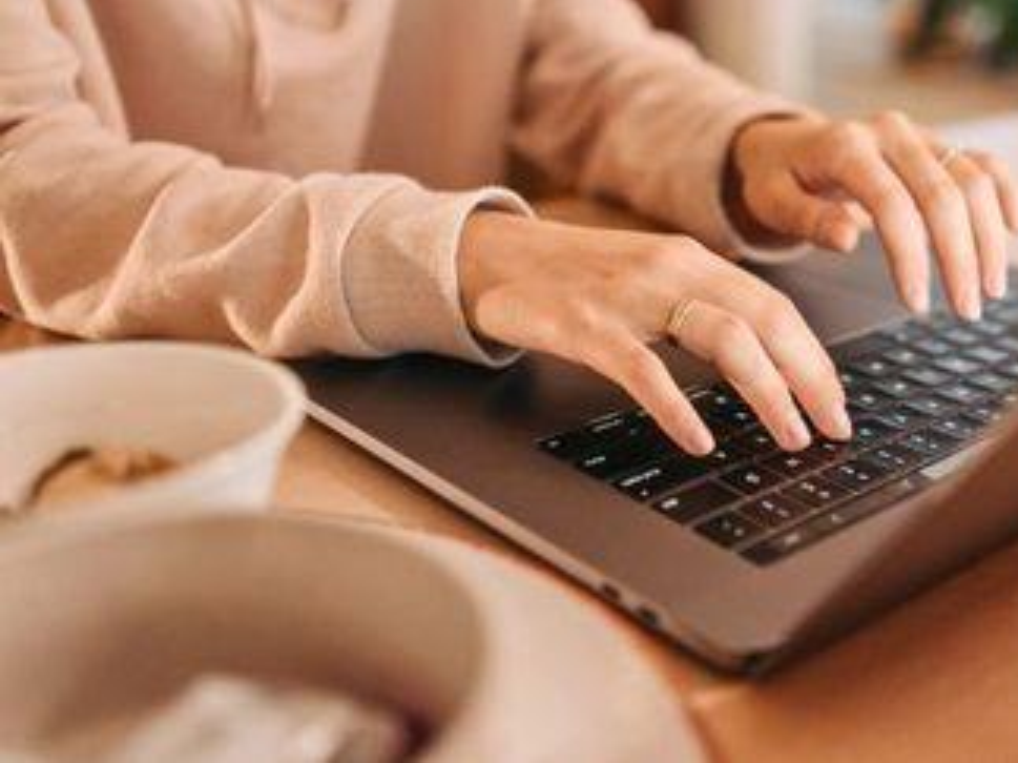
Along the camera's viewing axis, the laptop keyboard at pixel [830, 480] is 83.0 cm out.
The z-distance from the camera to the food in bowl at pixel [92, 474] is 69.5 cm.
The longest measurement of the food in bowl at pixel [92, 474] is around 5.7 cm.
